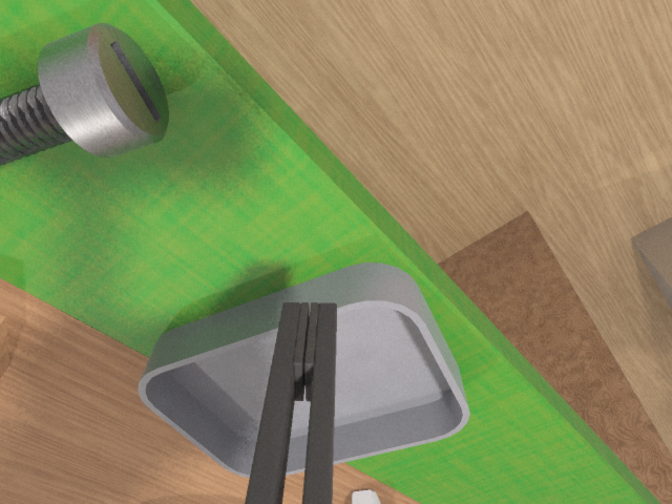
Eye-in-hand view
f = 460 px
Of the spot at (336,56) and the tray seen at (371,372), the camera is closer to the tray seen at (371,372).
The distance between the camera and the spot at (84,278) comes out to 22.6 centimeters.
Straight-line distance, the tray seen at (371,372) to the spot at (336,56): 82.9 centimeters.
Between the spot at (366,215) and the spot at (208,90), the one more in the foreground is the spot at (208,90).
The spot at (489,378) lies at roughly 27.1 centimeters from the camera.
Of the spot at (447,458) and the spot at (338,292), the shallower in depth is the spot at (338,292).
